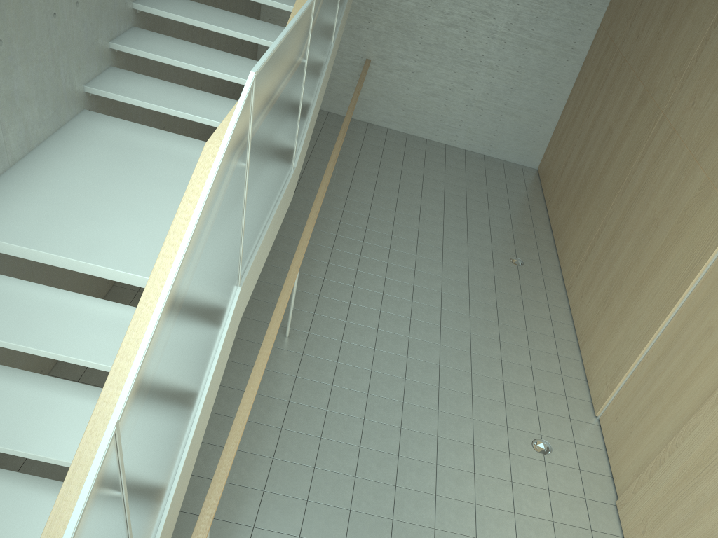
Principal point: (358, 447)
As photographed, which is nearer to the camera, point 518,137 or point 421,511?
point 421,511

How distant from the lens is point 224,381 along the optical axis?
4977 millimetres

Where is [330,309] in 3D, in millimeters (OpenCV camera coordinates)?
(-285, -1384, 5972)

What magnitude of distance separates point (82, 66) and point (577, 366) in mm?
5025

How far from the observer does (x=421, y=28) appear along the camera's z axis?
8530 millimetres

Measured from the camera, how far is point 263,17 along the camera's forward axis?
8.65m

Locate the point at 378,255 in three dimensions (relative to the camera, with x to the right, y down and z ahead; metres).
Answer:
(0.23, -2.21, 6.87)

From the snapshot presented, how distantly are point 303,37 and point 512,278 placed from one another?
4.37m

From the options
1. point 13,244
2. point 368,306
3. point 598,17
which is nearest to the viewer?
point 13,244

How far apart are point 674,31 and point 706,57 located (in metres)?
1.05

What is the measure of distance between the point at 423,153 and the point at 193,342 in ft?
26.6

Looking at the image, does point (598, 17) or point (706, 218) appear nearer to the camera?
point (706, 218)

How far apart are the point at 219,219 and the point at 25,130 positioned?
2149mm

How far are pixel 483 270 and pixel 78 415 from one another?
5.55 m

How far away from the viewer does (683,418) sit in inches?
173

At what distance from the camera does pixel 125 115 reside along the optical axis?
16.2 feet

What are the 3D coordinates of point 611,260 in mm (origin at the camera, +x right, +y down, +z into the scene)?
(2613, -1939, 6175)

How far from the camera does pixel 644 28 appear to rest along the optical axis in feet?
22.0

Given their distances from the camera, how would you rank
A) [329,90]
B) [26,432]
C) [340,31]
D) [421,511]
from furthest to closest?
1. [329,90]
2. [340,31]
3. [421,511]
4. [26,432]

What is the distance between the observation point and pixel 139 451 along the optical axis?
78.9 inches

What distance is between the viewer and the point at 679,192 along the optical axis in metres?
5.12

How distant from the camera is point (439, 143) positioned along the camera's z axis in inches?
378
